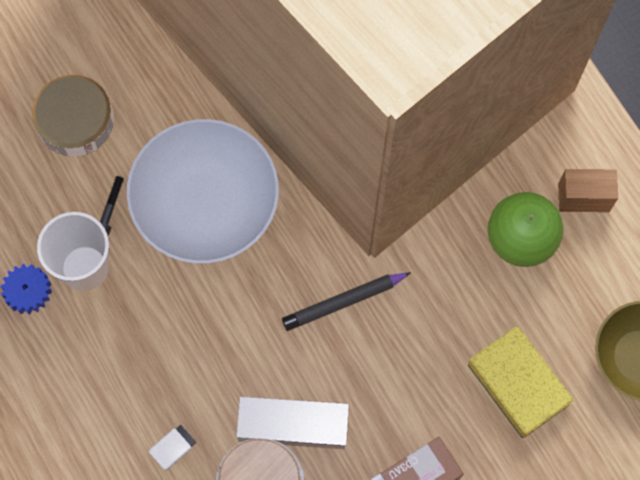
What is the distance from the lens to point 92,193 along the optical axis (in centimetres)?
162.0

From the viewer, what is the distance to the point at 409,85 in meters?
1.215

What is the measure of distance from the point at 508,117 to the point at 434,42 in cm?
30.8

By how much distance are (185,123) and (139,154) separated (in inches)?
2.34

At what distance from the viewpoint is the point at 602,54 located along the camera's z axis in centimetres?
244.2

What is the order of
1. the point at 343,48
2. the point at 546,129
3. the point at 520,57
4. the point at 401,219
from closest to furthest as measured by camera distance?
the point at 343,48, the point at 520,57, the point at 401,219, the point at 546,129

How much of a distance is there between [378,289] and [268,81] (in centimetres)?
26.8

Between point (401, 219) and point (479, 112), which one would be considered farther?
point (401, 219)

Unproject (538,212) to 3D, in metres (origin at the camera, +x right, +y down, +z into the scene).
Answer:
(0.225, -0.028, 1.542)

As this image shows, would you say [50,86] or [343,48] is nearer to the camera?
[343,48]

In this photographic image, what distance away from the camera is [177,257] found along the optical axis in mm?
1553

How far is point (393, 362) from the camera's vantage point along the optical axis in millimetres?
1569

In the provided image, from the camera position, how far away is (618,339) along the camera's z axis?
157.2 cm

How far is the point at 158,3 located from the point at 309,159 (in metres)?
0.251

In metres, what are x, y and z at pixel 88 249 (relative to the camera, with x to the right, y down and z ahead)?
(-0.248, 0.010, 1.597)

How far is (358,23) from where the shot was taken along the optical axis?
4.036 feet

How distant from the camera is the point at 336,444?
1.514 m
